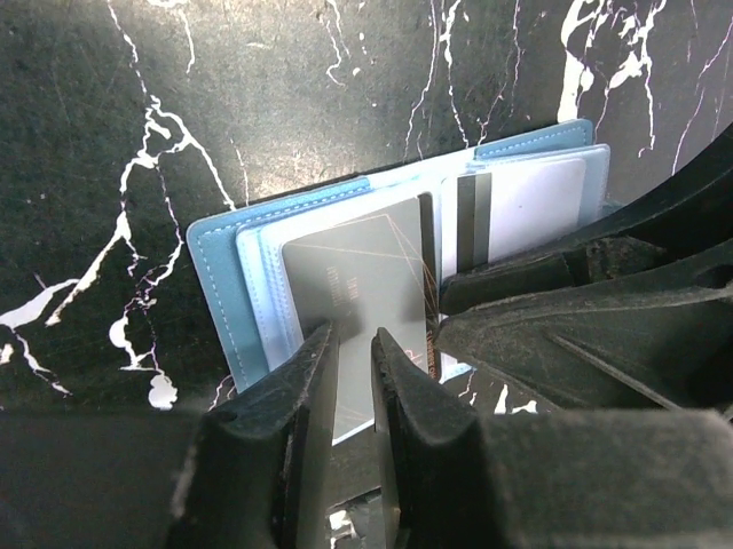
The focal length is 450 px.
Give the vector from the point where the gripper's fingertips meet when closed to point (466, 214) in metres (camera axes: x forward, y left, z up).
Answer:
(0.013, -0.041, 0.042)

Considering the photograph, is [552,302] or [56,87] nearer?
[56,87]

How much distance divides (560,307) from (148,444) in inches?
4.93

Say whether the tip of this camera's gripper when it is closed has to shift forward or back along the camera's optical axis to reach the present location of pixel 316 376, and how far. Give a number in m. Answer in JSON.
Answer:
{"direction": "back", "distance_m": 0.053}

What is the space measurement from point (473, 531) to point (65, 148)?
11.7 centimetres

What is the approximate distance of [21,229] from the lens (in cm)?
10.7

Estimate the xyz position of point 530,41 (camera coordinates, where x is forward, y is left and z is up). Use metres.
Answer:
(0.153, -0.059, 0.081)

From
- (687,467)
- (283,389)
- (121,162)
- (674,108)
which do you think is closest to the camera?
(687,467)

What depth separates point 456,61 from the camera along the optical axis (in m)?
0.143

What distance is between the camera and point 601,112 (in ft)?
0.603

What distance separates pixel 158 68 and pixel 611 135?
17.9 cm

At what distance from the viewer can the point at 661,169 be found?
22.0cm

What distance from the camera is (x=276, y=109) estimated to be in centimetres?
12.4

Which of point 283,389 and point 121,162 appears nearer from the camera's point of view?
point 283,389

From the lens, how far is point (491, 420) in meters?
0.034

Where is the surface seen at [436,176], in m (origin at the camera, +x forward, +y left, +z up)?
(0.154, -0.027, 0.035)

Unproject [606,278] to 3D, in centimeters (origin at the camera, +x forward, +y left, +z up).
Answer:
(15.6, -8.7, 0.0)

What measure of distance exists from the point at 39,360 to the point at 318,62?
4.44 inches

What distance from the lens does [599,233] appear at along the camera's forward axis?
15.4 cm

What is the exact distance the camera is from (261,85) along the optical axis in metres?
0.120

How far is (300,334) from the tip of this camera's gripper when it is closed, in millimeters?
17

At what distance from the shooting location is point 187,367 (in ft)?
0.472

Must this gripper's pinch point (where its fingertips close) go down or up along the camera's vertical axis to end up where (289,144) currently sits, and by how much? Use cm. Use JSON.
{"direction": "up", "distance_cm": 5.7}

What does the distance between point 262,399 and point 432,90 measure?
0.362 feet

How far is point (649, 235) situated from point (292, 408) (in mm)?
133

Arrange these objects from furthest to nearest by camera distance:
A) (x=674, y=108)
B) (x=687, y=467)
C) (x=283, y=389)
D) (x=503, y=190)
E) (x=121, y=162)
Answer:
1. (x=674, y=108)
2. (x=503, y=190)
3. (x=121, y=162)
4. (x=283, y=389)
5. (x=687, y=467)

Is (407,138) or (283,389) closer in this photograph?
(283,389)
